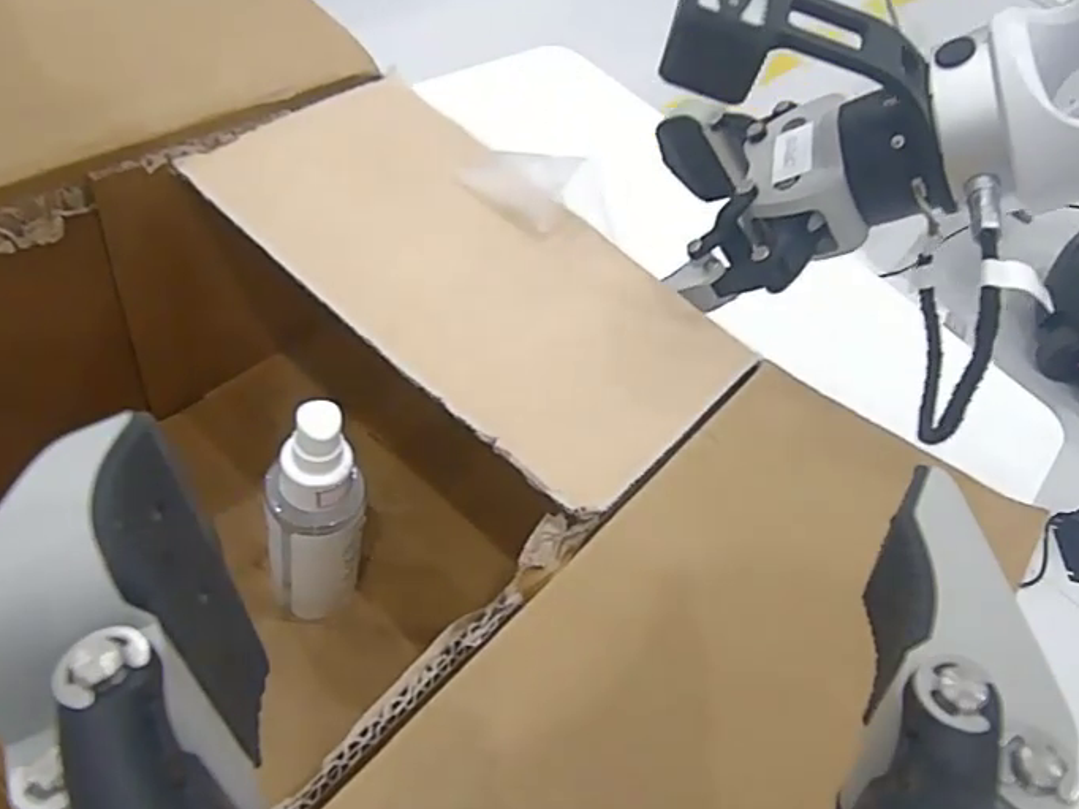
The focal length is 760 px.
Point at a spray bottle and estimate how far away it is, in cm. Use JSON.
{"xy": [318, 526], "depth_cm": 28.9}
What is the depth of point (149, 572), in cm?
8.8
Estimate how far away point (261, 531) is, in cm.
37.7
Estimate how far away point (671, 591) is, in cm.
23.6
